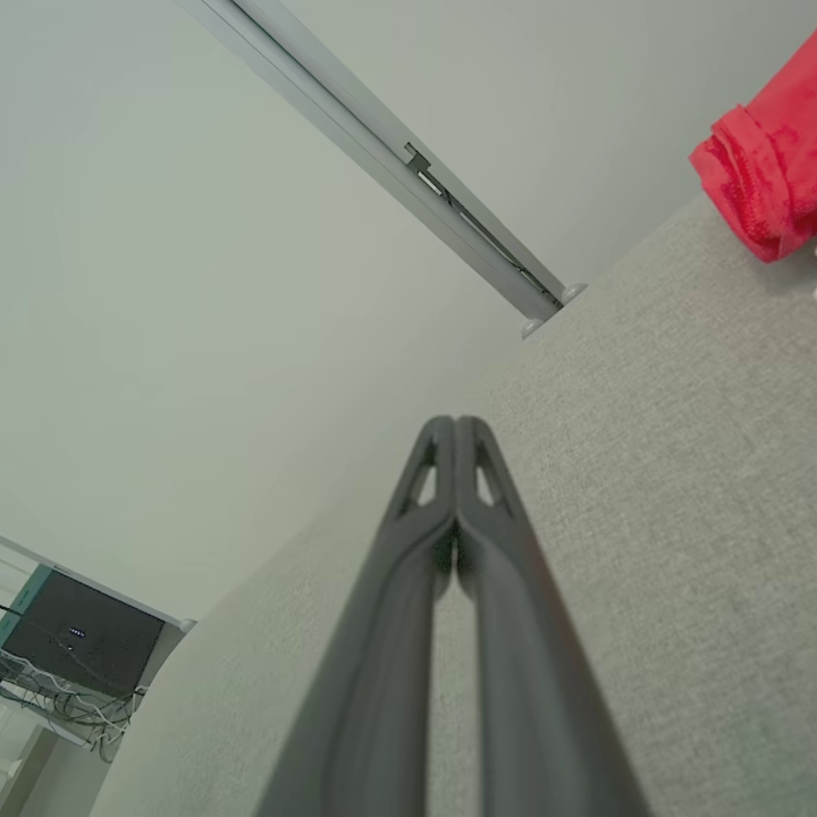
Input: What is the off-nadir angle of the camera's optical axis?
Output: 69 deg
